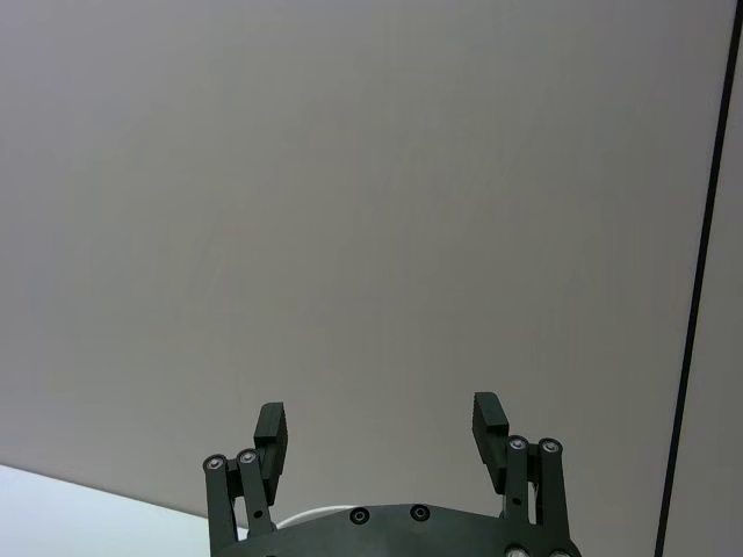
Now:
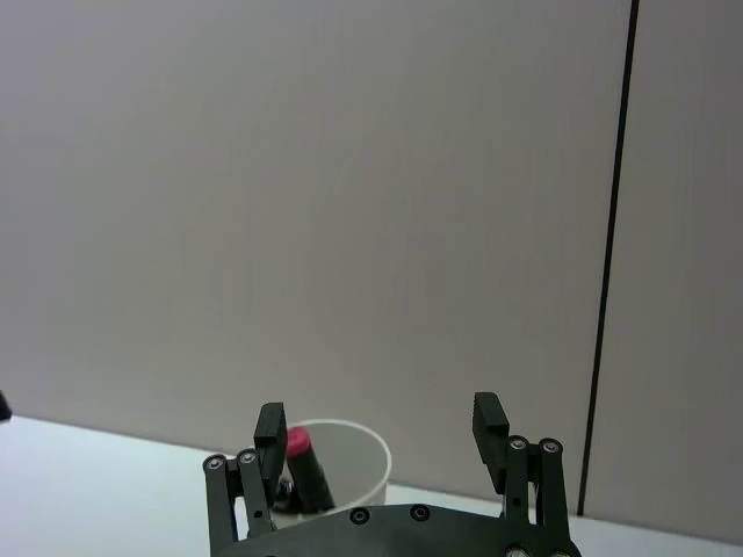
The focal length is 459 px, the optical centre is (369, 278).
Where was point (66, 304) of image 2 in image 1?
[58, 340]
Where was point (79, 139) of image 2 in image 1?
[87, 160]
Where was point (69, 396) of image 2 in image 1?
[52, 443]
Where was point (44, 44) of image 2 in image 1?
[59, 57]
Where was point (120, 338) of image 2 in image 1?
[114, 381]
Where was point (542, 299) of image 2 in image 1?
[611, 366]
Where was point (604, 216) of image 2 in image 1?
[692, 272]
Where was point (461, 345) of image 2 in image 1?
[510, 413]
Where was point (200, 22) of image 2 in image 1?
[230, 38]
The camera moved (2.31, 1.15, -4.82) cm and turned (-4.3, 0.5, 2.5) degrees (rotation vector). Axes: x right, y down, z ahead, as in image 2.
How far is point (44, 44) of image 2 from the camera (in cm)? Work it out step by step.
Match in image 1: (59, 57)
Lens distortion: small
Corrected for the turn = (59, 57) rotated by (4.3, -0.5, -2.5) degrees = (30, 26)
Disparity in y = 26 − 44 = -18 px
Pixels from centre = 26 − 278 = -252 px
Depth = (focal length × move down − pixels from centre × move ahead) ÷ disparity = (459 × 1.15 − (-252) × (-4.82)) ÷ (-18) = (527.85 − 1214.64) ÷ (-18) = -686.79 ÷ (-18) = 38.2 cm
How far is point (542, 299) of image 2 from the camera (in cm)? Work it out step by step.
Match in image 1: (611, 366)
Lens distortion: small
Corrected for the turn = (611, 366) rotated by (4.3, -0.5, -2.5) degrees = (606, 320)
Disparity in x = 606 − 542 = 64 px
Pixels from centre = 606 − 369 = 237 px
Depth = (focal length × move right − pixels from centre × move ahead) ÷ disparity = (459 × 2.31 − 237 × (-4.82)) ÷ 64 = (1060.29 − (-1142.34)) ÷ 64 = 2202.63 ÷ 64 = 34.4 cm
